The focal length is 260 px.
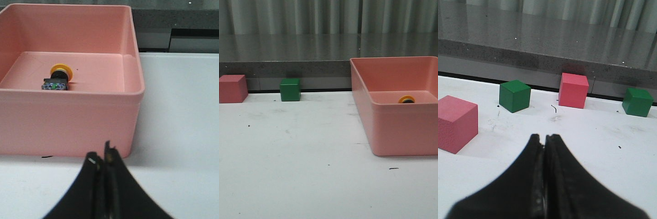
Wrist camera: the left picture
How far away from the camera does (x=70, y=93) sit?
25.8 centimetres

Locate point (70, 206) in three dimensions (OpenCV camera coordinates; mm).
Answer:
(-11, 27, 74)

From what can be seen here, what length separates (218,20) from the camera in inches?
21.21

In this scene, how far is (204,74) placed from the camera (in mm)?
508

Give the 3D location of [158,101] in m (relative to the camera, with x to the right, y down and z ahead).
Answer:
(0.080, -0.014, 0.432)

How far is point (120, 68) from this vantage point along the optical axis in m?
0.511

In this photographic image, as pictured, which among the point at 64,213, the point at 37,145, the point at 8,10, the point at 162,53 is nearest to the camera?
the point at 64,213

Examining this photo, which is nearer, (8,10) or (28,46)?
(8,10)

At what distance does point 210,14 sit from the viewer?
0.531 m

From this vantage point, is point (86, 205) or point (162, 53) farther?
point (162, 53)

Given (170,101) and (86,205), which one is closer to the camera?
(86,205)

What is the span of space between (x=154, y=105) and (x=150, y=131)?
66mm

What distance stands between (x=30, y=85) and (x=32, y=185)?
0.698 feet

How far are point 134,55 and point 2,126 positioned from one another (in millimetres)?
184

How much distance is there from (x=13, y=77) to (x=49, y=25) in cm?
13.7

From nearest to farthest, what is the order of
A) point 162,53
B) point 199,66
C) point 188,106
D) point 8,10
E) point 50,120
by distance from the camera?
point 50,120 → point 188,106 → point 8,10 → point 199,66 → point 162,53

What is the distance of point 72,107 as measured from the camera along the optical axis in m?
0.270

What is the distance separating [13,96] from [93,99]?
0.082 meters

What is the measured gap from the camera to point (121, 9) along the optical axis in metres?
0.507

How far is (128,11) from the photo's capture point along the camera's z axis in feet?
1.609

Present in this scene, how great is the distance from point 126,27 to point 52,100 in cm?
29.8

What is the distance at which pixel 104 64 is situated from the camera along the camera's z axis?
52.1cm

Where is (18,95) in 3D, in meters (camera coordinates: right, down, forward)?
(-0.092, -0.015, 0.260)
